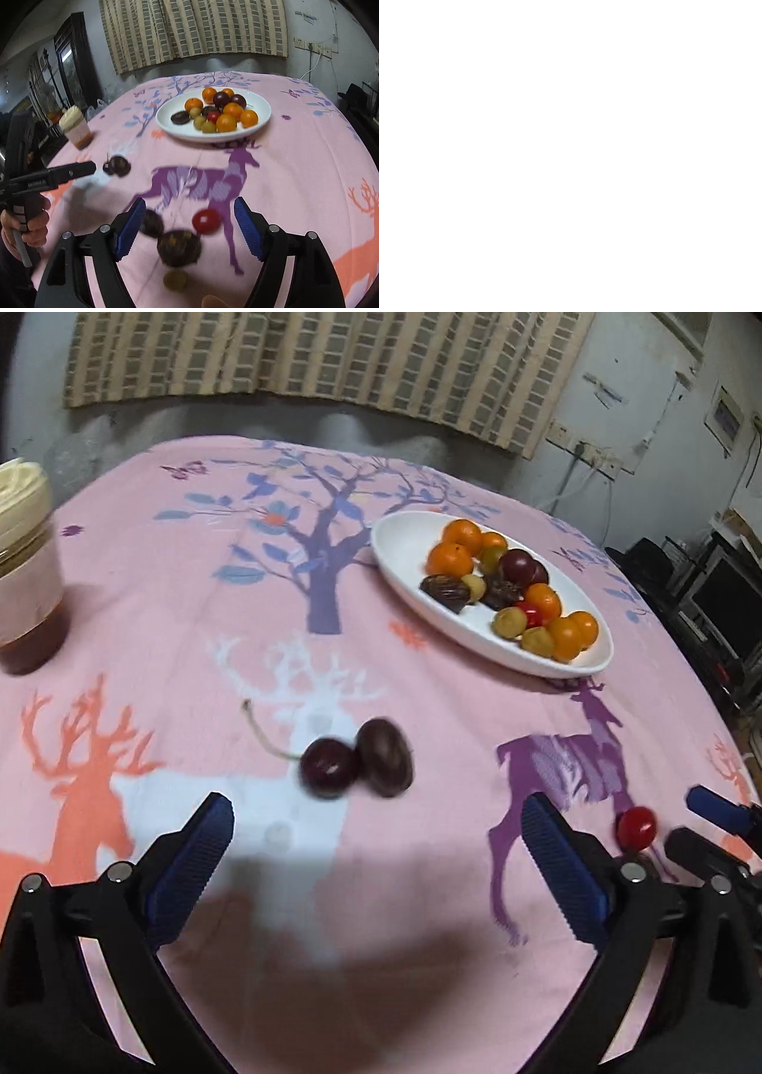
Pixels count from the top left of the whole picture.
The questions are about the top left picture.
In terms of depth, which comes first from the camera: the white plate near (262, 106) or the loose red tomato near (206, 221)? the loose red tomato
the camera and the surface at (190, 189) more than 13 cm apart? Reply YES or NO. YES
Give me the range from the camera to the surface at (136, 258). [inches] about 5.3 in
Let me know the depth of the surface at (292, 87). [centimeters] about 40.2 cm
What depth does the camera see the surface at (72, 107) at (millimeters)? about 309 mm
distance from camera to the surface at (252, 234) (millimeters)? about 73 mm
